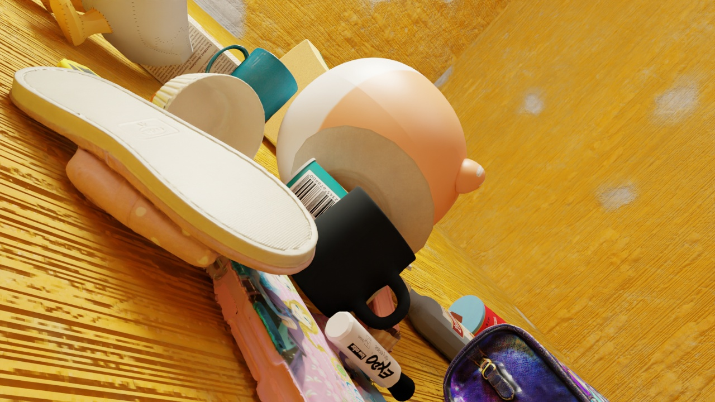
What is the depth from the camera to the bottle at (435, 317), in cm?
73.4
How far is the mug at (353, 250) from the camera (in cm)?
45.4
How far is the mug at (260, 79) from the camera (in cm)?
70.7
